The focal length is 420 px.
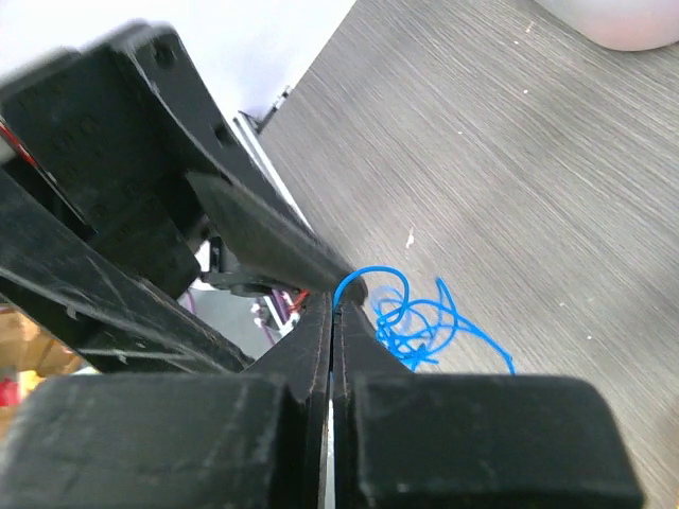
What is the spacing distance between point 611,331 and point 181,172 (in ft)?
1.146

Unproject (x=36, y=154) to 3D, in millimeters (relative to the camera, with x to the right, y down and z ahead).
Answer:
(-93, -30, 125)

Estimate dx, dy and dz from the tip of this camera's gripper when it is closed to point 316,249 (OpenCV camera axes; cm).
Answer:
(-0.6, -2.0, 0.6)

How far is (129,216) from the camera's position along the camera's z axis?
157mm

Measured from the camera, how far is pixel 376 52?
1.738 feet

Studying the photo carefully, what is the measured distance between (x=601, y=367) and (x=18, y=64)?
0.709 metres

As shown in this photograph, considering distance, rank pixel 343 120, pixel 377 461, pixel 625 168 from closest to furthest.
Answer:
1. pixel 377 461
2. pixel 625 168
3. pixel 343 120

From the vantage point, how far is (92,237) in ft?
0.481

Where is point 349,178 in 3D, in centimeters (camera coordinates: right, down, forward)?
(1.1, -9.7, 53.3)

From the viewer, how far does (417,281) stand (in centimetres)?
45.7

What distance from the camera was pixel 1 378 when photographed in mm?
2993

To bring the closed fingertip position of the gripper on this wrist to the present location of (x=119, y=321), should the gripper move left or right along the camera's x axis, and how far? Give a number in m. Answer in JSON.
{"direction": "left", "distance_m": 0.062}

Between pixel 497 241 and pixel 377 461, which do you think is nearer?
pixel 377 461

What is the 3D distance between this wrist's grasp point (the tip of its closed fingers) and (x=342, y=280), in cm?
1.2

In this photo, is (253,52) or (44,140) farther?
(253,52)

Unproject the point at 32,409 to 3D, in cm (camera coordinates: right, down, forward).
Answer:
(-2.5, 1.3, 3.3)

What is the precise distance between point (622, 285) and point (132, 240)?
0.361m

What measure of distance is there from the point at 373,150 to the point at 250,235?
1.239 ft

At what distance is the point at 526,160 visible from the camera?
398 mm

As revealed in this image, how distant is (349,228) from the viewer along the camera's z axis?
524mm

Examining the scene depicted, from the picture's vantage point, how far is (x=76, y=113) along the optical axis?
131 millimetres

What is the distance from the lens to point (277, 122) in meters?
0.635

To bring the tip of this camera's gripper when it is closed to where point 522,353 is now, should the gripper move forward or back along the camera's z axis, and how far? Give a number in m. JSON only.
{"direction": "forward", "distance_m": 0.231}

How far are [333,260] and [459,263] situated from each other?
299mm

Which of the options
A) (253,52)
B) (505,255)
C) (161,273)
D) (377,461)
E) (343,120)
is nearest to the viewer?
(377,461)

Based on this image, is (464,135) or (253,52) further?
(253,52)

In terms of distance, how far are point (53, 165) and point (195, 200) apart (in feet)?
0.211
